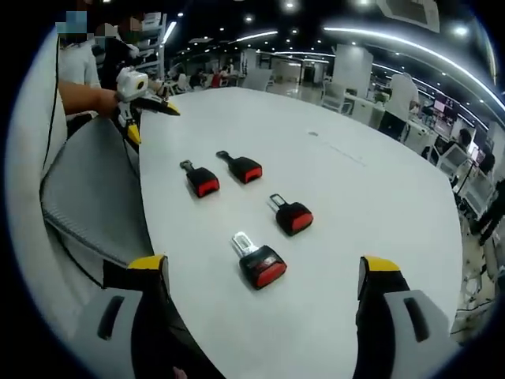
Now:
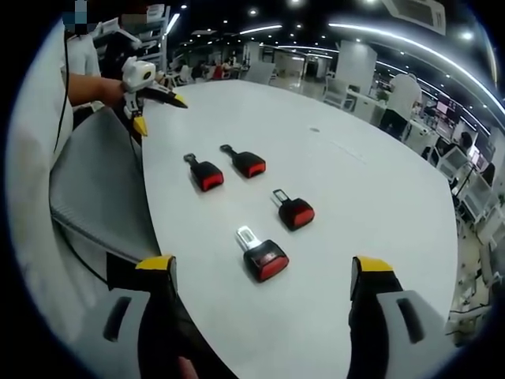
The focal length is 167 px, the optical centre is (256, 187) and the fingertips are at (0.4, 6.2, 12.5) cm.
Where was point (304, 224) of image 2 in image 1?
[302, 229]
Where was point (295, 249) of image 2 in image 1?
[293, 254]
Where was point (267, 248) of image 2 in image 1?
[264, 254]
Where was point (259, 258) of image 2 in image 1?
[255, 265]
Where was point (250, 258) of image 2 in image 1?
[246, 265]
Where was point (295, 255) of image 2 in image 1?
[293, 261]
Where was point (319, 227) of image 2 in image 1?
[318, 231]
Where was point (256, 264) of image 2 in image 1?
[253, 271]
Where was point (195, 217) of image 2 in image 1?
[191, 223]
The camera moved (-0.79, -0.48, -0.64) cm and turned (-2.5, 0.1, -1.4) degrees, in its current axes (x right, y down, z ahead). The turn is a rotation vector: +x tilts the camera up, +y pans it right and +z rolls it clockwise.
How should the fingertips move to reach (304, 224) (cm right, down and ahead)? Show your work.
In image 1: (302, 229)
Lens distortion: small
Without the rotation = (302, 229) rotated by (2.5, -0.1, 1.4) degrees = (300, 222)
Disparity in x = 300 − 304 = -4 px, too small to triangulate
Depth ≈ 28.6 cm
Right of the camera ≈ 8.6 cm
Down from the camera ≈ 6.7 cm
Offset = (right, down, depth) − fingertips = (8.6, 6.7, 28.6) − (0.4, 6.2, 12.5) = (8.2, 0.5, 16.1) cm
Between the fingers? no
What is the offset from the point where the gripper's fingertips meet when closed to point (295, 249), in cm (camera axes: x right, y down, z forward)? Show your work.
In image 1: (293, 254)
Lens distortion: small
Without the rotation = (293, 254) rotated by (2.5, -0.1, 1.4) degrees = (291, 247)
Disparity in x = 291 − 295 = -4 px, too small to triangulate
Depth ≈ 25.4 cm
Right of the camera ≈ 6.4 cm
Down from the camera ≈ 10.1 cm
Offset = (right, down, depth) − fingertips = (6.4, 10.1, 25.4) − (0.4, 6.2, 12.5) = (6.0, 3.9, 12.9) cm
Between the fingers? no
